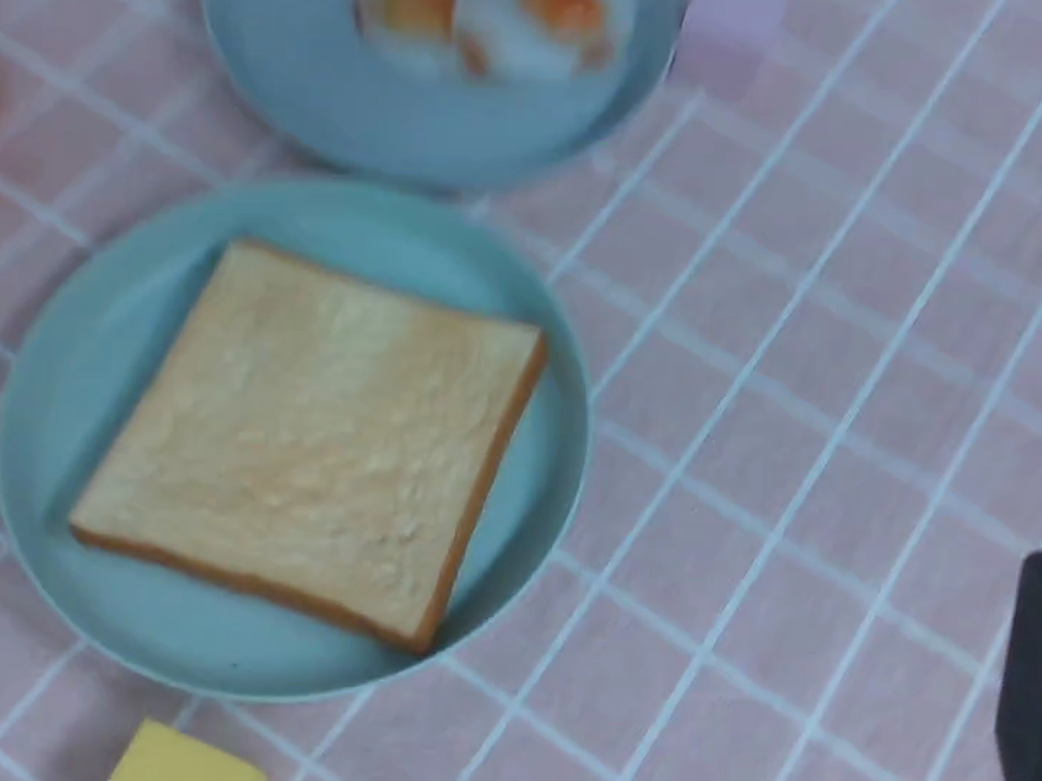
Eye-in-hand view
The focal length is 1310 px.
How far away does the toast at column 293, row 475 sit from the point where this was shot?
Looks like 410 millimeters.
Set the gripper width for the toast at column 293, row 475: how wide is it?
About 114 millimeters, judging by the image.
